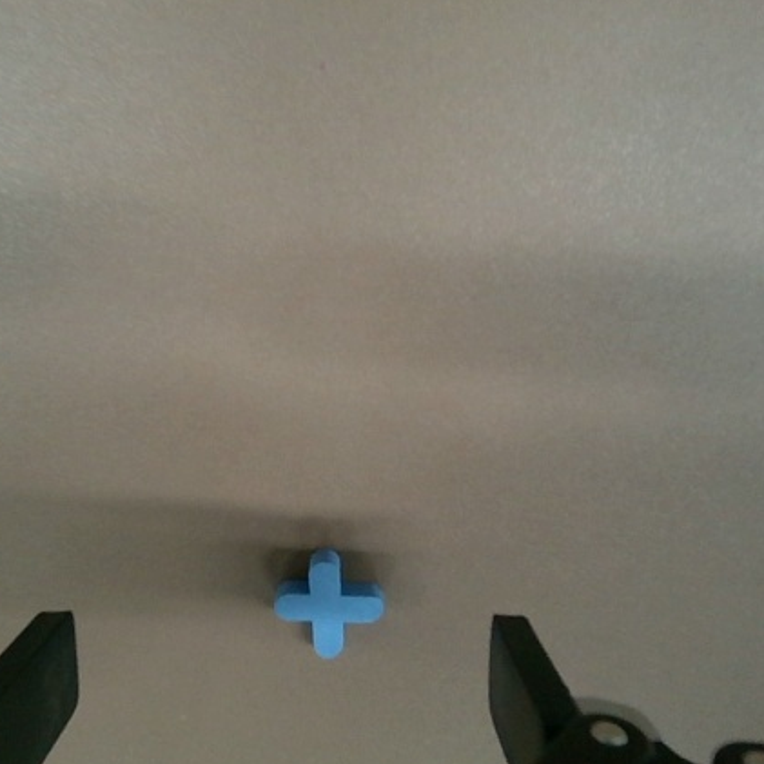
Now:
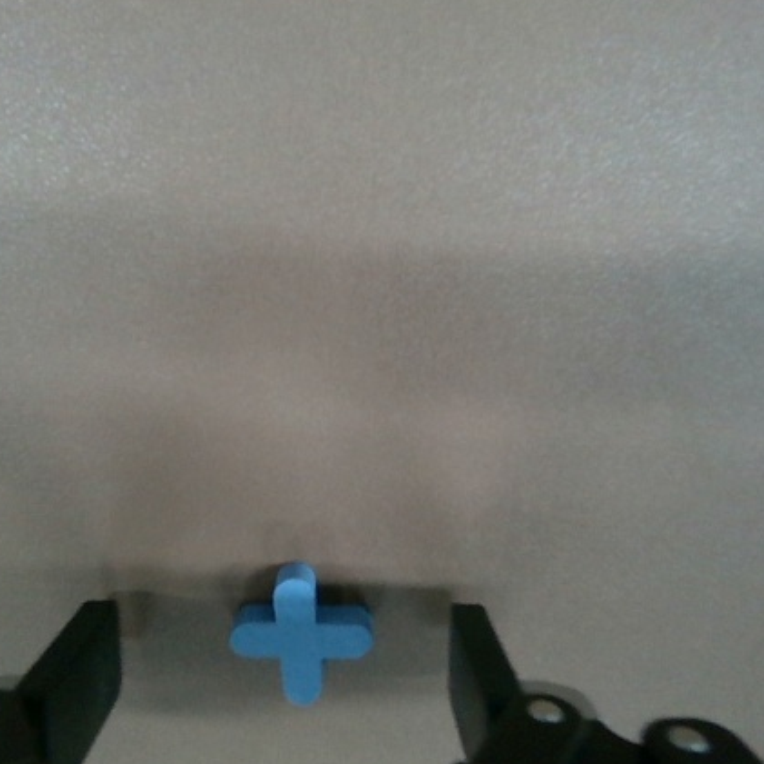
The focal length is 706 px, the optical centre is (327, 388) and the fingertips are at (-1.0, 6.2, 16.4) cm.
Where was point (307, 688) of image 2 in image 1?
[333, 645]
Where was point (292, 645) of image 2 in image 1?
[321, 612]
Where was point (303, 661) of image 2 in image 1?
[330, 624]
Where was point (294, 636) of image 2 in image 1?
[323, 605]
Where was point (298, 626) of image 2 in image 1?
[326, 598]
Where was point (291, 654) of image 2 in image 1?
[319, 618]
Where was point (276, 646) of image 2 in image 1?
[308, 613]
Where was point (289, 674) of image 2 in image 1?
[318, 634]
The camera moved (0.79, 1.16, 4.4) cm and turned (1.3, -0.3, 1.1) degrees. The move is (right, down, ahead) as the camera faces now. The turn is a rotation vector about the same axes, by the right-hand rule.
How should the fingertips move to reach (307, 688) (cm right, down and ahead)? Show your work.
Match in image 1: (333, 645)
Lens distortion: small
Without the rotation = (333, 645) rotated by (-1.3, 0.3, -1.1) degrees = (342, 663)
Shift in x = 342 - 307 = 35 px
Pixels from centre = 342 - 327 = 15 px
Depth = (focal length × move right - pixels from centre × move ahead) / shift = (706 × 0.79 - 15 × 4.4) / 35 = (557.74 - 66) / 35 = 491.74 / 35 = 14.0 cm
Right of the camera = (x - centre x) × depth / focal length = (307 - 327) × 14.0 / 706 = -0.4 cm
Down from the camera = (y - centre y) × depth / focal length = (688 - 388) × 14.0 / 706 = 5.9 cm
From the fingertips = (right, down, depth) - fingertips = (-0.4, 5.9, 14.0) - (-1.0, 6.2, 16.4) = (0.6, -0.3, -2.4) cm
Is that point where the fingertips would close? yes
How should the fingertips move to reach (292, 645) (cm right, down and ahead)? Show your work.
Match in image 1: (321, 612)
Lens distortion: small
Without the rotation = (321, 612) rotated by (-1.3, 0.3, -1.1) degrees = (329, 630)
Shift in x = 329 - 292 = 37 px
Pixels from centre = 329 - 327 = 2 px
Depth = (focal length × move right - pixels from centre × move ahead) / shift = (706 × 0.79 - 2 × 4.4) / 37 = (557.74 - 8.8) / 37 = 548.94 / 37 = 14.8 cm
Right of the camera = (x - centre x) × depth / focal length = (292 - 327) × 14.8 / 706 = -0.7 cm
Down from the camera = (y - centre y) × depth / focal length = (645 - 388) × 14.8 / 706 = 5.4 cm
From the fingertips = (right, down, depth) - fingertips = (-0.7, 5.4, 14.8) - (-1.0, 6.2, 16.4) = (0.3, -0.8, -1.6) cm
Is that point where the fingertips would close? yes
